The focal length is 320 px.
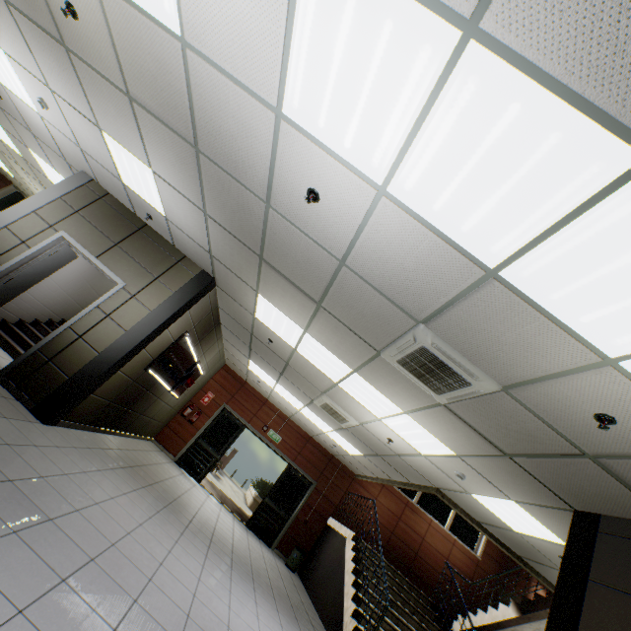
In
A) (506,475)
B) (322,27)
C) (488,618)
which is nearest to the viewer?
(322,27)

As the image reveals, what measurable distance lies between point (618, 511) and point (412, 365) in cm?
255

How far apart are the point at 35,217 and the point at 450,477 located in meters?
8.74

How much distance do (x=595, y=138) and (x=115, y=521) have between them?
522cm

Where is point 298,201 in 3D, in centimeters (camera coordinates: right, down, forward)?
(-16, -108, 300)

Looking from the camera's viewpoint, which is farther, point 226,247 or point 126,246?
point 126,246

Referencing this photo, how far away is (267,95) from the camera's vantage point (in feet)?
7.81

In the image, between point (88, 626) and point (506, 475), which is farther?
point (506, 475)

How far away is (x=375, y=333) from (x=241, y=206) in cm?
217

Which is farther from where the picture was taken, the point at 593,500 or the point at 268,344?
the point at 268,344

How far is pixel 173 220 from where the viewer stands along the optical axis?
517cm

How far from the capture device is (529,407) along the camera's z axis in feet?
9.93

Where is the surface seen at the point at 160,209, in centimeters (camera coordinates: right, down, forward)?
(-255, -174, 518)

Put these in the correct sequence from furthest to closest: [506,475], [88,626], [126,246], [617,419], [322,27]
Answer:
[126,246], [506,475], [617,419], [88,626], [322,27]

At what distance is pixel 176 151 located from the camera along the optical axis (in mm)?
3674

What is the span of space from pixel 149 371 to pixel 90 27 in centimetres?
507

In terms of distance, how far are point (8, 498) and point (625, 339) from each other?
15.3 ft

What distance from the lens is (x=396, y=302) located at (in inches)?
124

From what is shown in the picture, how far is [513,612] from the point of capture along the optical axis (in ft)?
22.9

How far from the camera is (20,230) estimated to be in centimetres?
546

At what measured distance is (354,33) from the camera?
5.75 ft

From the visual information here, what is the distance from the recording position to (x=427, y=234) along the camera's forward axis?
2373 millimetres

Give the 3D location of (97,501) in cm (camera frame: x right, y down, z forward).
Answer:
(-253, 216, 366)
